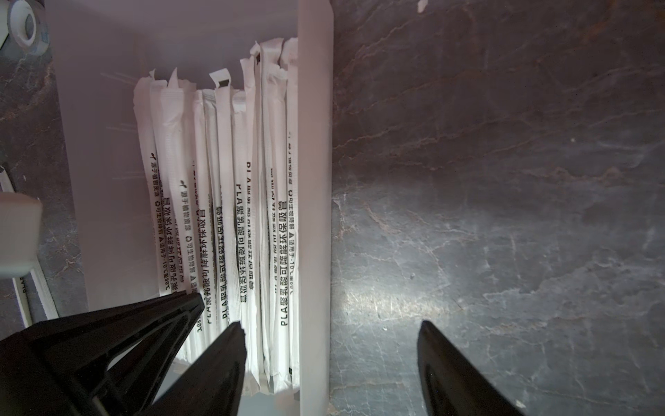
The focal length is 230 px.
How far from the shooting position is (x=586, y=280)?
5.39 inches

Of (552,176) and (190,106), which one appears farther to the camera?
(190,106)

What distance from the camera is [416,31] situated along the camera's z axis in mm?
144

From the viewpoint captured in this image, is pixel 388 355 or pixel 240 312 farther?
pixel 240 312

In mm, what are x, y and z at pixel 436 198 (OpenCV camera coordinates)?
(71, -4, 153)

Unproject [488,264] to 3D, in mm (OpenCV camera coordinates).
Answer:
(103, 36, 150)

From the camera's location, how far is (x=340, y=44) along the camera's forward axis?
0.156m

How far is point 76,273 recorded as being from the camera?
0.262m

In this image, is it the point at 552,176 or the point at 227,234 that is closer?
the point at 552,176

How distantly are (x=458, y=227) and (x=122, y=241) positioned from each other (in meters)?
0.257

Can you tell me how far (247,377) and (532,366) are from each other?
21.3 cm

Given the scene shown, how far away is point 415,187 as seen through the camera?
0.155 m

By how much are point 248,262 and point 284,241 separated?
1.43 inches

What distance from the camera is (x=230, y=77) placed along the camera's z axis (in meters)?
0.170

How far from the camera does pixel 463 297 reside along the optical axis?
15.6 centimetres

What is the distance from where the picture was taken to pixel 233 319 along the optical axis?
0.196 meters

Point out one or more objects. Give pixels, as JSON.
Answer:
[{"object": "tape roll", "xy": [23, 25]}, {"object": "translucent storage box", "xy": [314, 180]}]

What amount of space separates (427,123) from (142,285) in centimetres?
26.1
